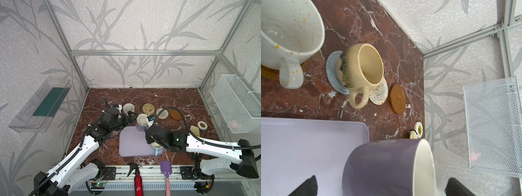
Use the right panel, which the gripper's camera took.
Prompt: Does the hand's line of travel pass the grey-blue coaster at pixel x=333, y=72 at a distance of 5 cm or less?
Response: no

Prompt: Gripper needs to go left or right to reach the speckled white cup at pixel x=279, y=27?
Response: left

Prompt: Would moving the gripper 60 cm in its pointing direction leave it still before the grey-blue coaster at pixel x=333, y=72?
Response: no

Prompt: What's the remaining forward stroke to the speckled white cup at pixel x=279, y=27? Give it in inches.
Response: 8.2 in

